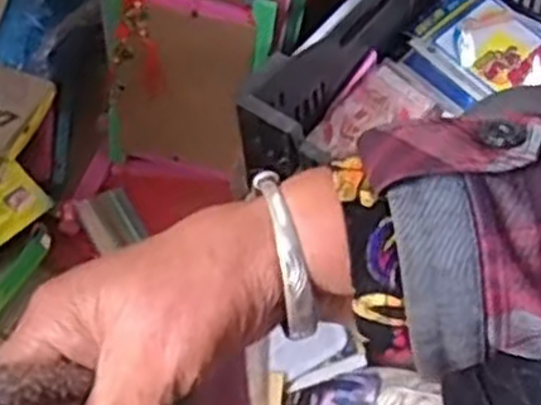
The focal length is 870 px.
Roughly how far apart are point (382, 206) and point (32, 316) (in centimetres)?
12.6

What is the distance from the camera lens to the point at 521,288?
31.7 cm

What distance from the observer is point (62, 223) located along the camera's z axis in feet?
3.042

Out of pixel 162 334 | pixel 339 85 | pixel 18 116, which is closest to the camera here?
pixel 162 334

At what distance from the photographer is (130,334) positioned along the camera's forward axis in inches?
11.74

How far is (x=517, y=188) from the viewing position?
0.315 meters

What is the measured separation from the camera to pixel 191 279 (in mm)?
300

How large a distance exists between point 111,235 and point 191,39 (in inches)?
8.65

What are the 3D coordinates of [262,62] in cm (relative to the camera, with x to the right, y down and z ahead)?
(-0.7, -13.3, 82.6)

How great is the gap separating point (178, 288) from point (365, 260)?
0.066 meters

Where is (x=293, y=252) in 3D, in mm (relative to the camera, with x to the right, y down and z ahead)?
(8, 18, 310)

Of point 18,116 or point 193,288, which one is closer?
point 193,288

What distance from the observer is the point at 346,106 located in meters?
0.929

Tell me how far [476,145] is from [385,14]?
66.5 centimetres

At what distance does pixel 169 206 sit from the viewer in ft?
3.016

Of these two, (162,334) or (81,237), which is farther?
(81,237)

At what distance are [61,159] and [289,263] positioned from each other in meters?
0.683

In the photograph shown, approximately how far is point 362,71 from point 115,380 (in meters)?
0.695

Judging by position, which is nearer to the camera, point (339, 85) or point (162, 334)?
point (162, 334)

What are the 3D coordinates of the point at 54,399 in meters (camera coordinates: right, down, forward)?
(-0.069, 0.063, 0.301)

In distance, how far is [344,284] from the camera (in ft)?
1.040

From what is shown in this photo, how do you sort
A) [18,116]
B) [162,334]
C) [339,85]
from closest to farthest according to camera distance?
[162,334] < [18,116] < [339,85]

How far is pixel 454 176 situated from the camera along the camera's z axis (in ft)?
1.020
